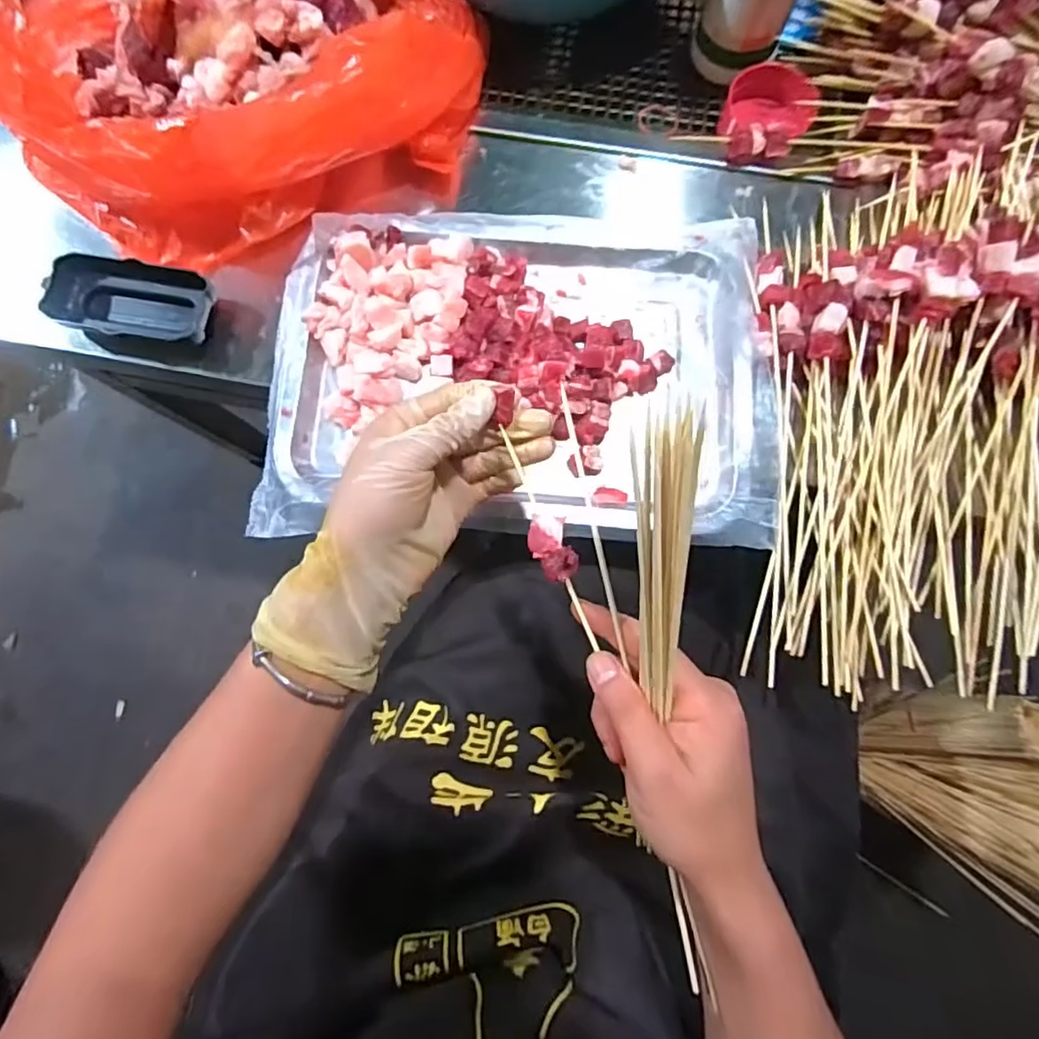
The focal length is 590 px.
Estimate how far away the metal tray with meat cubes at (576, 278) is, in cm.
39.7
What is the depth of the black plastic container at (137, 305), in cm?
41.0
